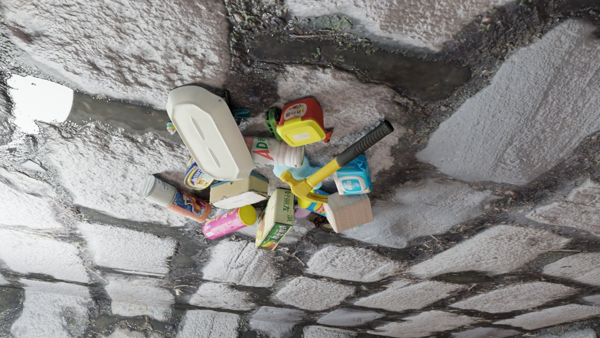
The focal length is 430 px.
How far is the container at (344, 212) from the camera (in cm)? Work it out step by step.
Opposite edges: (326, 216), (370, 201)
True span parallel to the image plane ≈ 12.8 cm
Apparent span = √((370 - 326)² + (216 - 201)²) = 46 px
Distance = focal length · true span / apparent span = 430 · 12.8 / 46 = 119.7 cm
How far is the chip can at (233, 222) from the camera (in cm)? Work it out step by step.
Opposite edges: (202, 231), (256, 212)
True span parallel to the image plane ≈ 18.8 cm
Apparent span = √((256 - 202)² + (231 - 212)²) = 57 px
Distance = focal length · true span / apparent span = 430 · 18.8 / 57 = 141.8 cm
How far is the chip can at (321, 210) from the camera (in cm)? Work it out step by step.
Opposite edges: (299, 200), (361, 226)
True span parallel to the image plane ≈ 19.7 cm
Apparent span = √((361 - 299)² + (226 - 200)²) = 67 px
Distance = focal length · true span / apparent span = 430 · 19.7 / 67 = 126.4 cm
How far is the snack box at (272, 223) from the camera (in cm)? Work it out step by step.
Opposite edges: (286, 188), (270, 250)
True span parallel to the image plane ≈ 19.7 cm
Apparent span = √((286 - 270)² + (250 - 188)²) = 64 px
Distance = focal length · true span / apparent span = 430 · 19.7 / 64 = 132.4 cm
